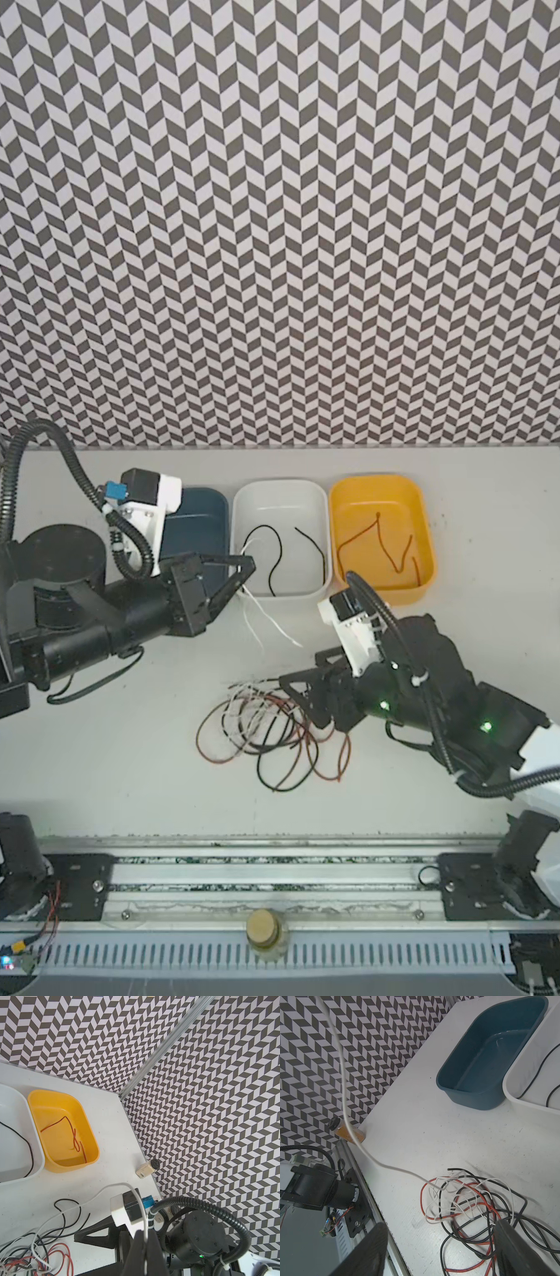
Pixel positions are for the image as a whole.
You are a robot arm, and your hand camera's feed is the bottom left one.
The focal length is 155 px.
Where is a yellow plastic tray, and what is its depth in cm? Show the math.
Pixel: (56, 1095)
Edges: (54, 1091), (75, 1169)
Span in pixels = √((75 - 54)² + (1169 - 1091)²) = 81 px
Actual span ≈ 25.8 cm
Distance = focal length · actual span / span in pixels = 155 · 25.8 / 81 = 49.4 cm
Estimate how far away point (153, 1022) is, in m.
0.62
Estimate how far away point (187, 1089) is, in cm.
68.5
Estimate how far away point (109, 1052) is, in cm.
66.2
